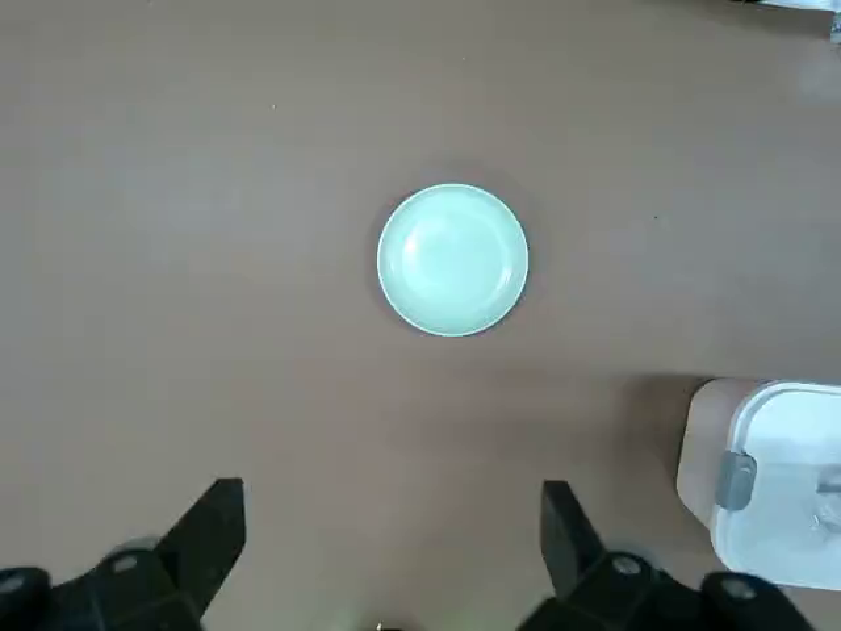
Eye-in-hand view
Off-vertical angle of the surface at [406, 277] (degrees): 80 degrees
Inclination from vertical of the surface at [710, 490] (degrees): 12 degrees
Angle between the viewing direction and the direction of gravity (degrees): 5 degrees
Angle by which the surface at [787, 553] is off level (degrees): 1 degree
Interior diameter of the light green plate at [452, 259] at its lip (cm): 17.8cm
